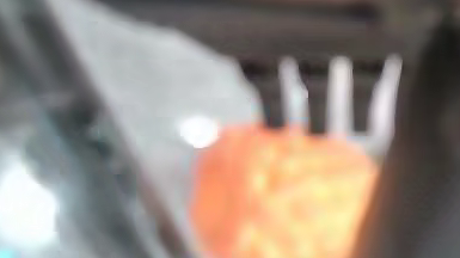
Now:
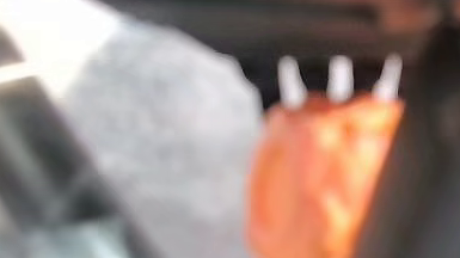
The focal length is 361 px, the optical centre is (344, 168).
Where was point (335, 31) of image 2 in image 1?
on the gripper
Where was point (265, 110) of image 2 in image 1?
on the gripper
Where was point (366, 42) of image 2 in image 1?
on the gripper
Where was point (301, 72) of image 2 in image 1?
on the gripper
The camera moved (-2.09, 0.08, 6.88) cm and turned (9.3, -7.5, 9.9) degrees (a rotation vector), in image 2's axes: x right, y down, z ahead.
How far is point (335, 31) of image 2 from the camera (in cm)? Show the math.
Match in image 1: it moves with the camera, so can't triangulate
Estimated depth ~ 6.1 cm
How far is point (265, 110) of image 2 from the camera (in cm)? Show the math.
Match in image 1: it moves with the camera, so can't triangulate
Estimated depth ~ 14.4 cm
